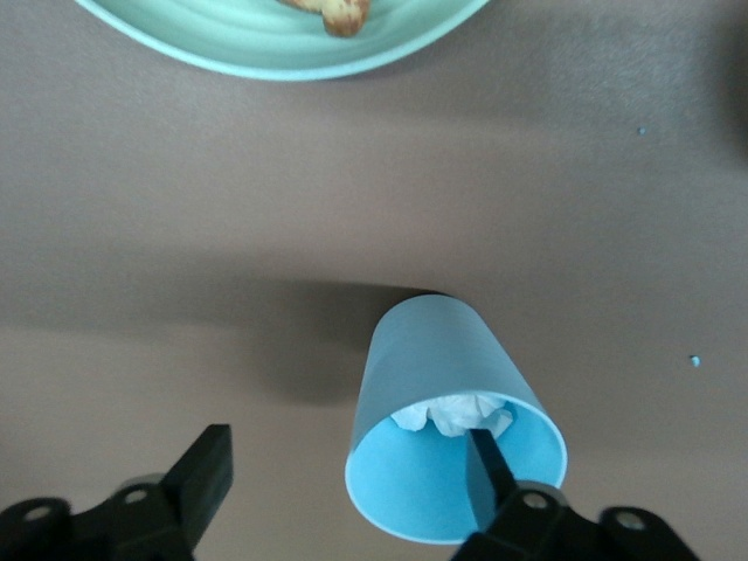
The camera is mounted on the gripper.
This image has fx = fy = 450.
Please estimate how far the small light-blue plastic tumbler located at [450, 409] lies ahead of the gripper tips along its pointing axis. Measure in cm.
About 3.2 centimeters along the axis.

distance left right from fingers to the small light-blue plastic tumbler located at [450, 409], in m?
0.042 meters right, approximately.

